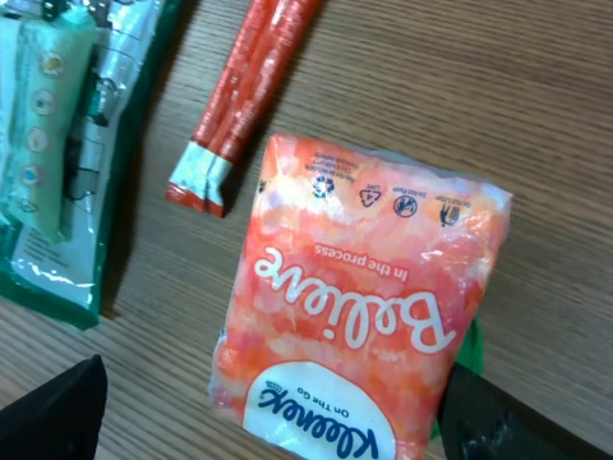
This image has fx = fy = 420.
The scene depth at the green packet at (42, 274) is 249 mm.
Relative to the gripper, the green packet at (42, 274) is on the left.
